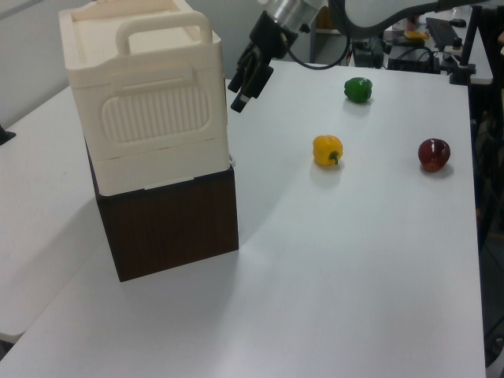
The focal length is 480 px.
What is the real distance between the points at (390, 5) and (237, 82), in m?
0.34
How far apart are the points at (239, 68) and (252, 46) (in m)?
0.05
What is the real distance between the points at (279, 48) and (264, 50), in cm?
2.6
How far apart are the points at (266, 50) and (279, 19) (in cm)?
5.6
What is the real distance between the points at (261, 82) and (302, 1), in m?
0.15
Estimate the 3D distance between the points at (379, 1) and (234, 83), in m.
0.34
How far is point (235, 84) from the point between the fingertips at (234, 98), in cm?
4.4
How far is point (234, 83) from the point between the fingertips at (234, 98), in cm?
4.5
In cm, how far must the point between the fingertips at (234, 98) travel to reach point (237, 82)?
4.6
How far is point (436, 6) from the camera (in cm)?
70.9
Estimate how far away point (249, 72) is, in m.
0.86
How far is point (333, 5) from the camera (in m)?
0.72
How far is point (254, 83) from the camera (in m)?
0.86
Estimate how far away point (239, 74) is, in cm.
93.9
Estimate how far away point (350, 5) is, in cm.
70.2
